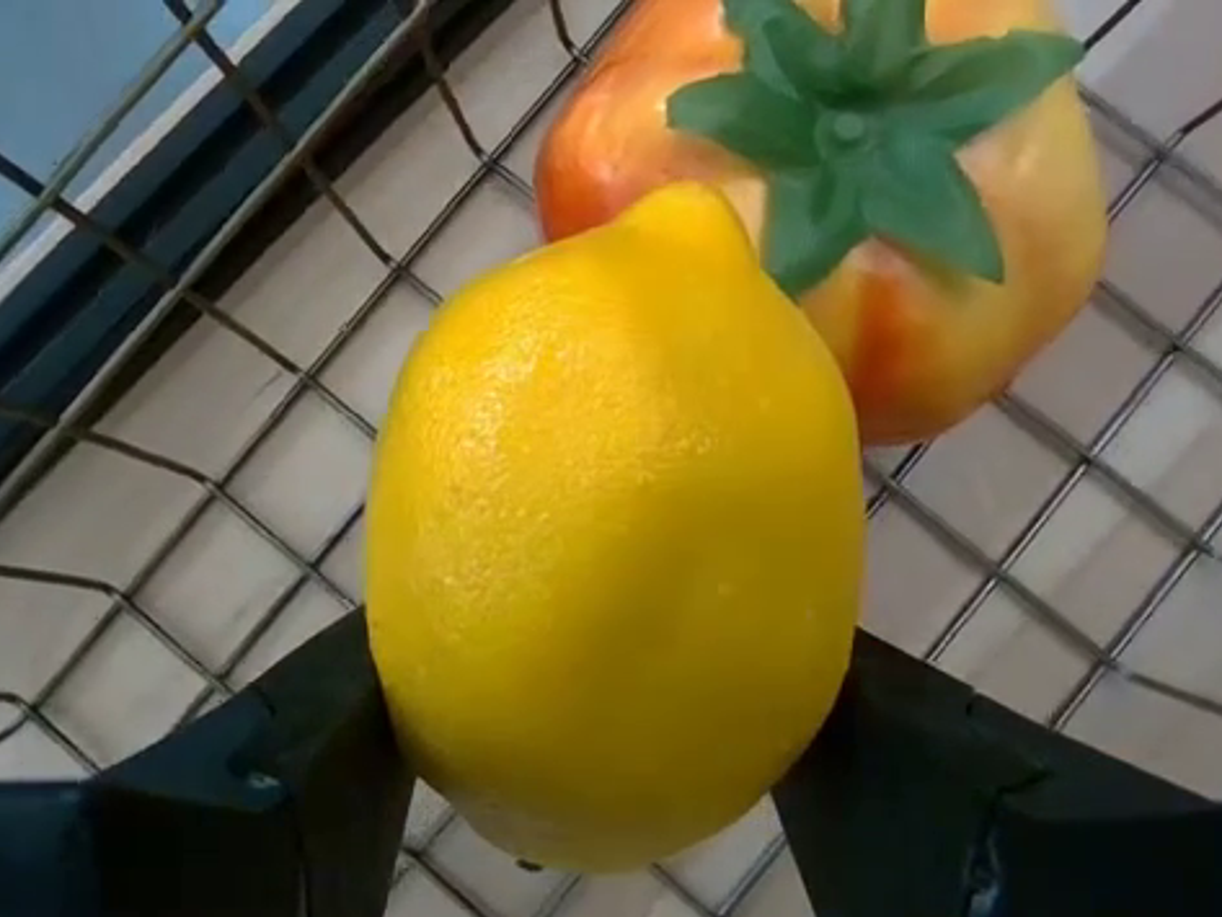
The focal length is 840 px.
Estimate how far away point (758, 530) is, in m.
0.07
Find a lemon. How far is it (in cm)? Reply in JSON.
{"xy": [618, 489], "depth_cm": 6.6}
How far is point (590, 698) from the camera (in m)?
0.07
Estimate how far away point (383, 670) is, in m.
0.08
